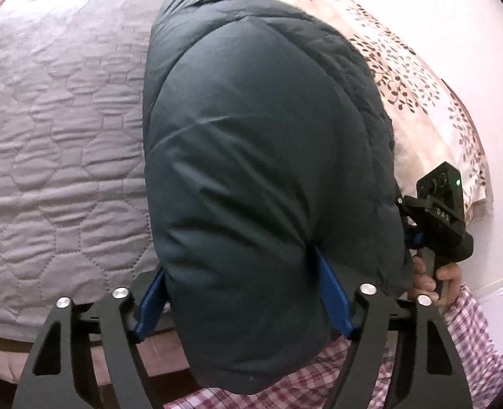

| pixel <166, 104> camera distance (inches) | 3 |
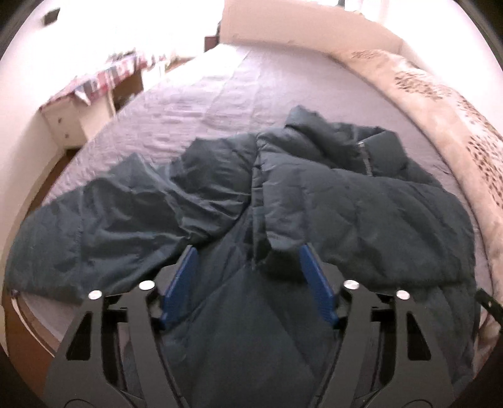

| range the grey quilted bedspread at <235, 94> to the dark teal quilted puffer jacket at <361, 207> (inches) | 18 |
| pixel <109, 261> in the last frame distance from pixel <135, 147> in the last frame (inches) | 11 |
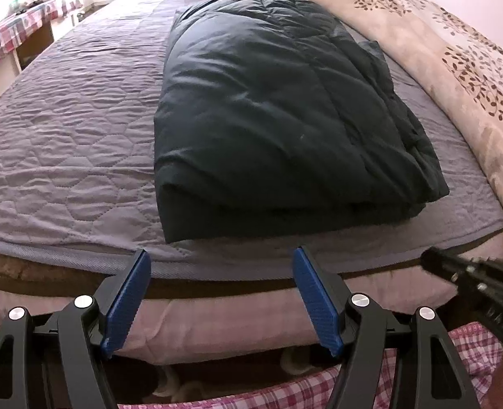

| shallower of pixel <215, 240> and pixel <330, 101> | pixel <330, 101> |
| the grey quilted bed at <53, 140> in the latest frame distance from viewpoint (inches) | 9 |
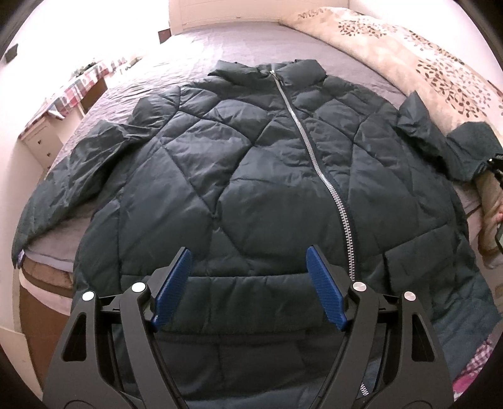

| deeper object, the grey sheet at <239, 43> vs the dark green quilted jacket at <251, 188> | grey sheet |
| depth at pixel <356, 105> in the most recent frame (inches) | 11 |
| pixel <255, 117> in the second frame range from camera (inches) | 16 |
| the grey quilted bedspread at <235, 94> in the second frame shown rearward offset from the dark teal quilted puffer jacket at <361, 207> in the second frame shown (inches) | 12 |
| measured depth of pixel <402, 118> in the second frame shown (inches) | 23 |
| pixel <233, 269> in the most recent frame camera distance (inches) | 5 |
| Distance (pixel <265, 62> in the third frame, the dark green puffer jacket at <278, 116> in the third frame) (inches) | 2 |
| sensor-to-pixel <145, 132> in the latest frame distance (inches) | 8 |
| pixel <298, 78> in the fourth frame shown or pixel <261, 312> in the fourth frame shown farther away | pixel <298, 78> in the fourth frame shown |
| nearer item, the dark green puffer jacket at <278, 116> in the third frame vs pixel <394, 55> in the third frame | dark green puffer jacket at <278, 116> in the third frame |
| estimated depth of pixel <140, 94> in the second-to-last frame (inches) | 11 |
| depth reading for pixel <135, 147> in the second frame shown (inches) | 13 |
